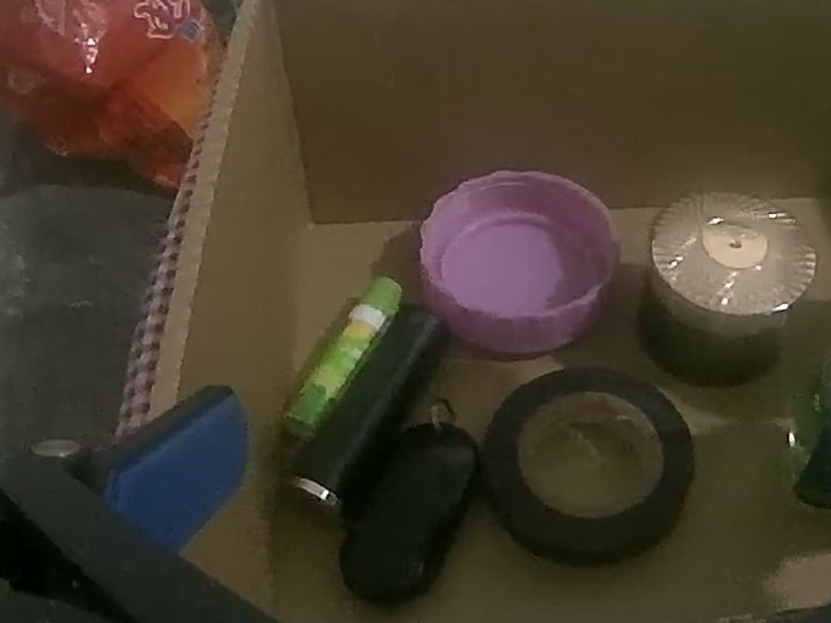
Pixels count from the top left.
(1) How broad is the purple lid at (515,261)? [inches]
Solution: 2.9 inches
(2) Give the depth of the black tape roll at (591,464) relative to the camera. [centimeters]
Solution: 27.8 centimeters
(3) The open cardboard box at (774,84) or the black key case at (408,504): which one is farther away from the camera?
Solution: the open cardboard box
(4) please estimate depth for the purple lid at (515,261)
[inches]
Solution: 13.2 inches
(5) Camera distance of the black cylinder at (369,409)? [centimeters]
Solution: 27.6 centimeters
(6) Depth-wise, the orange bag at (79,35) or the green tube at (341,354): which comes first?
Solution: the green tube
